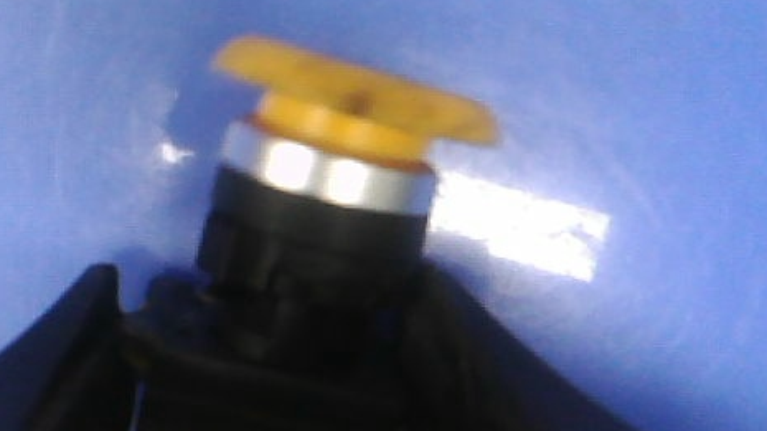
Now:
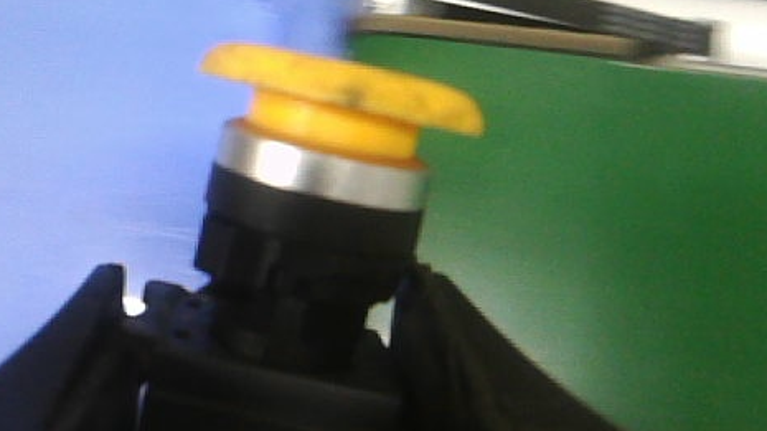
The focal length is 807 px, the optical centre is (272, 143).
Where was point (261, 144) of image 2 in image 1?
moved
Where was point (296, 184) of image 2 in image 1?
moved
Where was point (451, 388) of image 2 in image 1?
on the gripper
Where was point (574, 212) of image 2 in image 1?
out of view
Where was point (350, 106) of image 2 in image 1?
moved
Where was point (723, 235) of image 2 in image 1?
out of view
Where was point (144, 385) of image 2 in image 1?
on the gripper
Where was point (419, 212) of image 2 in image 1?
on the gripper
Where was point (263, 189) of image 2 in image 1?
moved
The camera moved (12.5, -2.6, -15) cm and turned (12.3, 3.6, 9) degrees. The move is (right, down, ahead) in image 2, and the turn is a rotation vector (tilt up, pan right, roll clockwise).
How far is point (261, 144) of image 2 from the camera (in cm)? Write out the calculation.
Same point in image 1: it moved, so can't triangulate
Depth ≈ 10.7 cm
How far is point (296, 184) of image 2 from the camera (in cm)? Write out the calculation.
Same point in image 1: it moved, so can't triangulate
Depth ≈ 10.5 cm
